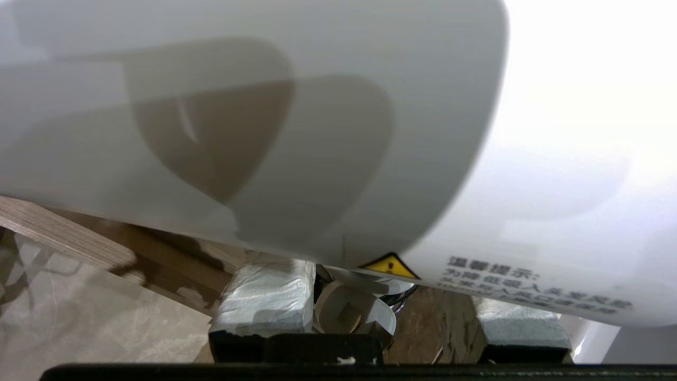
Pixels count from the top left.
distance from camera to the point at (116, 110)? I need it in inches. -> That's 2.2 inches.
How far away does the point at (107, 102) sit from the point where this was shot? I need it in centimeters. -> Close to 5.5 centimeters.
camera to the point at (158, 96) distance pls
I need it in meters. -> It's roughly 0.053 meters from the lens.
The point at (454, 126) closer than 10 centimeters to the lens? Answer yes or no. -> Yes
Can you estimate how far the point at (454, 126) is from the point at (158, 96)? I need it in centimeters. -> About 4.6 centimeters apart.
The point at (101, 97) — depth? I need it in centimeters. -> 5.5 centimeters, roughly.
